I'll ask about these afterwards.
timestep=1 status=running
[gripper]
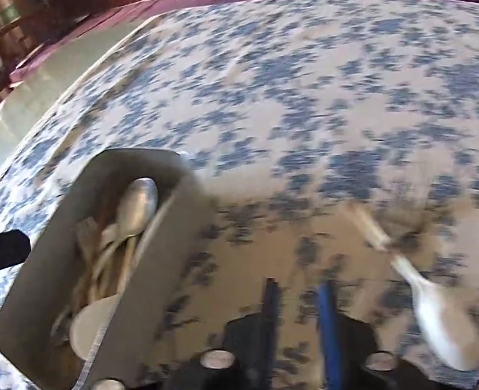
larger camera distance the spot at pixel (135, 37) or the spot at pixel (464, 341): spot at pixel (135, 37)
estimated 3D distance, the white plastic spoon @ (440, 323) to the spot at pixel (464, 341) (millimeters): 20
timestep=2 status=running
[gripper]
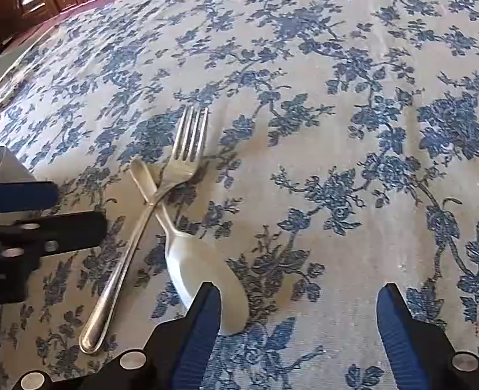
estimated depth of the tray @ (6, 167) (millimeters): 259
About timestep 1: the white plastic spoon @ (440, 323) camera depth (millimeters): 175
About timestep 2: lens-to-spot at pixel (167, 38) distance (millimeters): 416
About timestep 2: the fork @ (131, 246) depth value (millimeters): 225
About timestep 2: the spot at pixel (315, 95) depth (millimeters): 261
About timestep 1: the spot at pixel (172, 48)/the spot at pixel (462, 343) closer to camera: spot at pixel (462, 343)
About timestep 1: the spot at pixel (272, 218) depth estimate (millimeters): 284
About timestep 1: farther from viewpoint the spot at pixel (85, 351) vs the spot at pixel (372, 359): spot at pixel (85, 351)
